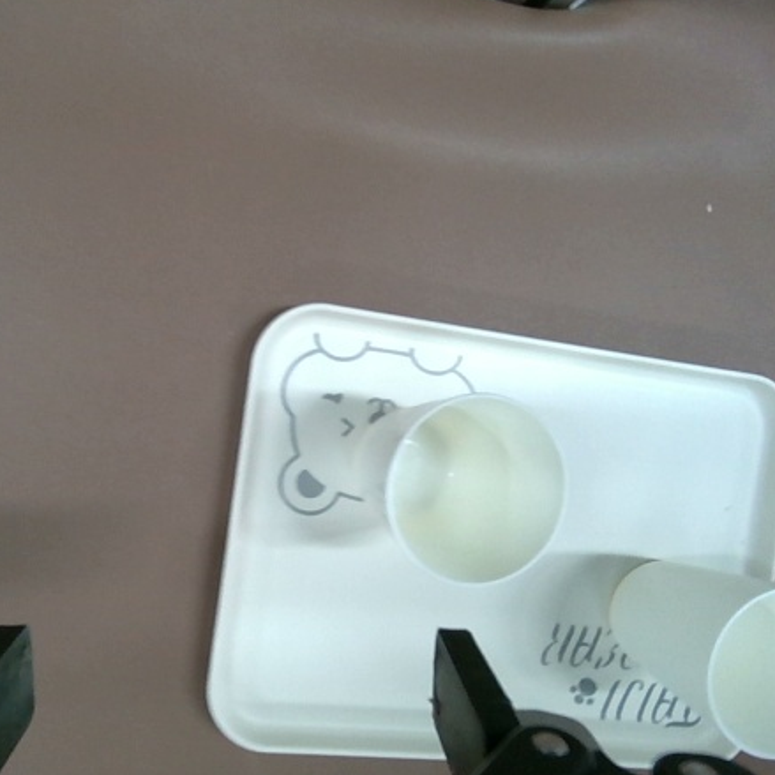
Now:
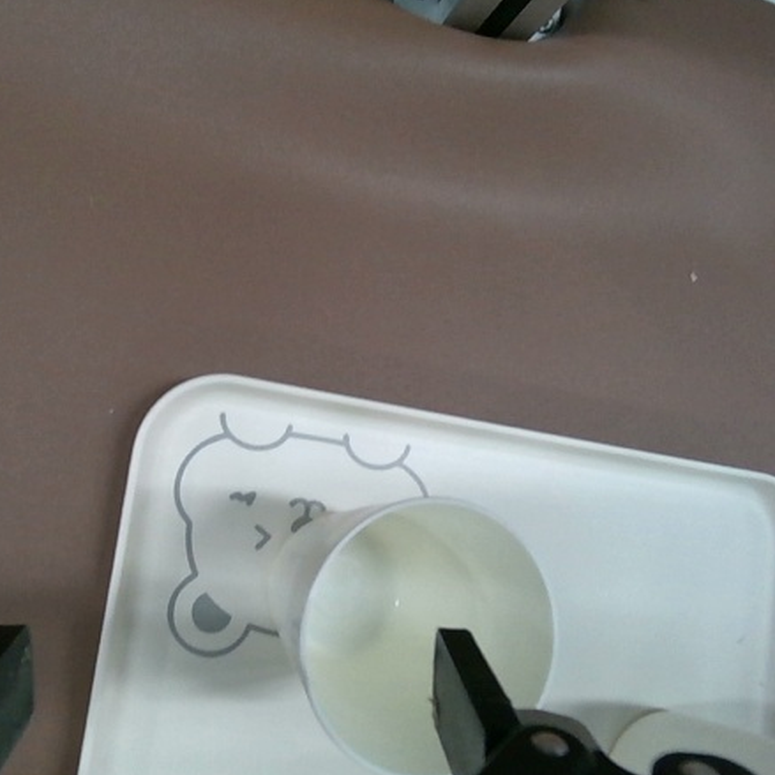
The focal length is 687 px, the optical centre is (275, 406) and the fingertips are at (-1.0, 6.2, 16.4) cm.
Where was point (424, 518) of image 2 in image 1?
[472, 410]
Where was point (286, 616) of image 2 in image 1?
[371, 481]
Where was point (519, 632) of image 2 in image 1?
[542, 496]
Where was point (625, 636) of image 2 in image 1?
[630, 504]
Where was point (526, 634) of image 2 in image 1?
[547, 497]
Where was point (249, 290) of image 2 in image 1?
[335, 235]
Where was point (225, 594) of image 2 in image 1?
[320, 469]
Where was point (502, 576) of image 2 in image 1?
[531, 454]
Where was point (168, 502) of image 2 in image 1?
[277, 401]
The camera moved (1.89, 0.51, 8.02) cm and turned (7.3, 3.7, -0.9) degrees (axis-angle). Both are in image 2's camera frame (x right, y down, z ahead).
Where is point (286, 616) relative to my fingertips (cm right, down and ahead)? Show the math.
Same point in image 1: (371, 481)
Lens distortion: small
Corrected for the turn = (371, 481) rotated by (-7.3, -3.7, 0.9) degrees = (326, 572)
Disparity in y = 572 - 616 = -44 px
Pixels from centre = 572 - 406 = 166 px
Depth = (focal length * move down - pixels from centre * move ahead) / disparity = (687 * 0.51 - 166 * 8.02) / (-44) = (350.37 - 1331.32) / (-44) = -980.95 / (-44) = 22.3 cm
Right of the camera = (x - centre x) * depth / focal length = (286 - 275) * 22.3 / 687 = 0.4 cm
Down from the camera = (y - centre y) * depth / focal length = (616 - 406) * 22.3 / 687 = 6.8 cm
From the fingertips = (right, down, depth) - fingertips = (0.4, 6.8, 22.3) - (-1.0, 6.2, 16.4) = (1.4, 0.6, 5.9) cm
Between the fingers? no
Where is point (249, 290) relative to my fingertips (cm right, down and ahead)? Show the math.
Same point in image 1: (335, 235)
Lens distortion: small
Corrected for the turn = (335, 235) rotated by (-7.3, -3.7, 0.9) degrees = (291, 327)
Disparity in x = 291 - 249 = 42 px
Pixels from centre = 291 - 275 = 16 px
Depth = (focal length * move right - pixels from centre * move ahead) / disparity = (687 * 1.89 - 16 * 8.02) / 42 = (1298.43 - 128.32) / 42 = 1170.11 / 42 = 27.9 cm
Right of the camera = (x - centre x) * depth / focal length = (249 - 275) * 27.9 / 687 = -1.1 cm
Down from the camera = (y - centre y) * depth / focal length = (290 - 406) * 27.9 / 687 = -4.7 cm
From the fingertips = (right, down, depth) - fingertips = (-1.1, -4.7, 27.9) - (-1.0, 6.2, 16.4) = (-0.1, -10.9, 11.5) cm
Between the fingers? no
